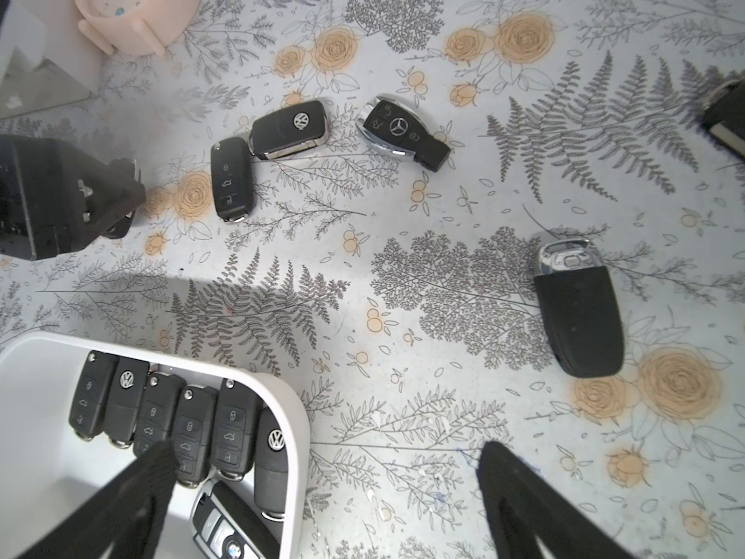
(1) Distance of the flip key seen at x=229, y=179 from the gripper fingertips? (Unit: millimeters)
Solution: About 224 millimeters straight-line.
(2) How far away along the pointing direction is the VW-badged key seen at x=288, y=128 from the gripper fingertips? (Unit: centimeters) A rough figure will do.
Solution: 22 centimeters from the fingertips.
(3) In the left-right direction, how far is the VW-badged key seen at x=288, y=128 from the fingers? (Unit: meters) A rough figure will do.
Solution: Should be 0.03 meters left.
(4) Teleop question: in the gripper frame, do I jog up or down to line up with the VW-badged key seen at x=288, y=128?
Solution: Move the gripper up.
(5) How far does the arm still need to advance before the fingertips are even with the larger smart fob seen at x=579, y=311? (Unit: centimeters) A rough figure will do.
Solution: 10 centimeters more.
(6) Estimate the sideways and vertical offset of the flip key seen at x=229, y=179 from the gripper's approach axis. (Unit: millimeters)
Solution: It's 82 millimeters left and 41 millimeters up.
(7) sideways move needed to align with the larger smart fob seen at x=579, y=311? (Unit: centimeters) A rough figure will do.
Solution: 15 centimeters right, more or less.
